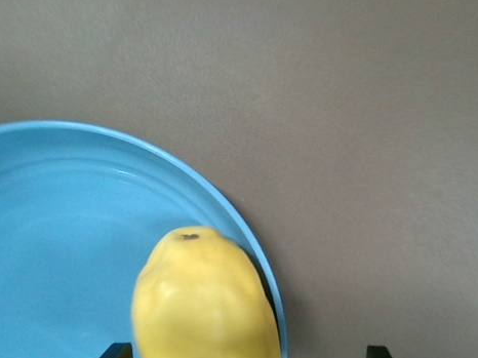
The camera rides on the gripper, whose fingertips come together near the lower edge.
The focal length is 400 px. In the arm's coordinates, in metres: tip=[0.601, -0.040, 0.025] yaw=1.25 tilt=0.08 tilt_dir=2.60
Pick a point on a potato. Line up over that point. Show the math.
Potato: pixel (207, 332)
Going straight down, the gripper lands at: (253, 355)
Gap right in the image ~ -0.015 m
Gap up in the image ~ 0.017 m
Image right, in the arm's axes = (cos(yaw), sin(yaw)) = (cos(1.25), sin(1.25)) = (0.315, 0.949)
Image up, in the arm's axes = (-sin(yaw), cos(yaw)) = (-0.949, 0.315)
Move = gap right * image right + gap up * image up = -0.015 * (0.315, 0.949) + 0.017 * (-0.949, 0.315) = (-0.021, -0.009) m
New position = tip + move = (0.601, -0.040) + (-0.021, -0.009) = (0.580, -0.049) m
Length of the move = sqrt((-0.021)**2 + (-0.009)**2) = 0.023 m
Lined up already (within 0.02 m)? 0.023 >= 0.02, so no
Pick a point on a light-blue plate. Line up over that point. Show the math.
Light-blue plate: pixel (41, 261)
Going straight down, the gripper lands at: (253, 355)
Gap right in the image ~ -0.102 m
Gap up in the image ~ 0.037 m
Image right, in the arm's axes = (cos(yaw), sin(yaw)) = (cos(1.25), sin(1.25)) = (0.315, 0.949)
Image up, in the arm's axes = (-sin(yaw), cos(yaw)) = (-0.949, 0.315)
Move = gap right * image right + gap up * image up = -0.102 * (0.315, 0.949) + 0.037 * (-0.949, 0.315) = (-0.067, -0.085) m
New position = tip + move = (0.601, -0.040) + (-0.067, -0.085) = (0.534, -0.125) m
Length of the move = sqrt((-0.067)**2 + (-0.085)**2) = 0.108 m
Lined up already (within 0.02 m)? 0.108 >= 0.02, so no
